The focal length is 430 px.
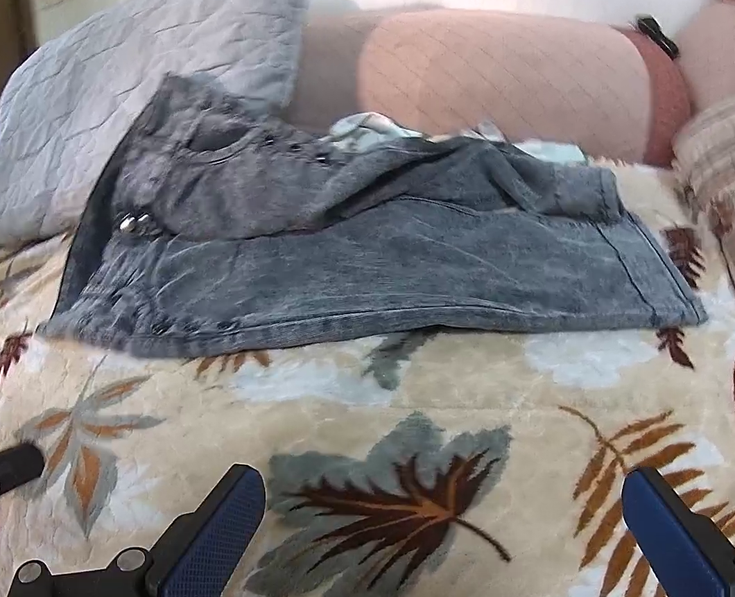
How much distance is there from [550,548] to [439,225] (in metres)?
0.317

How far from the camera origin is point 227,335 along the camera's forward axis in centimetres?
32.9

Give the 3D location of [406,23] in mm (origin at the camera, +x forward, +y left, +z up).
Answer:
(574, -42, 436)

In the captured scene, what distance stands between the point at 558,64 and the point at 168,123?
0.545 metres

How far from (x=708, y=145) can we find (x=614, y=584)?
0.537 m

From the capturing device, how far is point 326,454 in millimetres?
247

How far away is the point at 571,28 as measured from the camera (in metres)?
0.551

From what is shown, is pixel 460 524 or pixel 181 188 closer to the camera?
pixel 460 524

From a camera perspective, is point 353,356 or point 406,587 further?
point 353,356

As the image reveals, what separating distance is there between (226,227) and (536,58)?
1.639ft

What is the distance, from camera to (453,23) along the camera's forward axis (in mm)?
564

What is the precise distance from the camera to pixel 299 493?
229 mm

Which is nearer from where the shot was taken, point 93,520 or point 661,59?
point 93,520

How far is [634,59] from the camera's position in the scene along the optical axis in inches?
20.55

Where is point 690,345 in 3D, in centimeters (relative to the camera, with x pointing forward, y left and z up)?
(27.2, -25.7, -3.2)

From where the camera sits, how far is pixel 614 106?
0.527 metres

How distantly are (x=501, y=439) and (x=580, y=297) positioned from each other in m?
0.160

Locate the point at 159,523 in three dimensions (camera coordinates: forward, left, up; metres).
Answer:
(0.219, 0.136, -0.133)

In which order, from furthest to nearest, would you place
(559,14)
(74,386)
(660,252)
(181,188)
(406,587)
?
(559,14), (181,188), (660,252), (74,386), (406,587)

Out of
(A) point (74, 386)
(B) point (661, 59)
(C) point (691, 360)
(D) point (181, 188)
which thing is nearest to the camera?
(C) point (691, 360)

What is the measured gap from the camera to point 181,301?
373 mm

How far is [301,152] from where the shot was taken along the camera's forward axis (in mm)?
452

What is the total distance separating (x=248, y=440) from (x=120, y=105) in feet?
1.503
